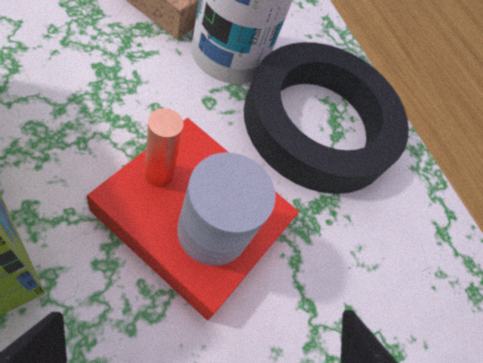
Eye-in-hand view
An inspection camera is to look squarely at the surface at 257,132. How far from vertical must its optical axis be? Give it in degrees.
90
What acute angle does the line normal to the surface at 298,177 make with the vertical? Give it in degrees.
90
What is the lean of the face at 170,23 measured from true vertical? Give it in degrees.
0
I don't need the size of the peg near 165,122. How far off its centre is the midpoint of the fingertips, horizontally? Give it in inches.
3.8
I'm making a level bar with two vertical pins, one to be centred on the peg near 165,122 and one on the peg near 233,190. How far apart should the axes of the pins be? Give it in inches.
1.7
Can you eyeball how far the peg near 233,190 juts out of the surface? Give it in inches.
1.9
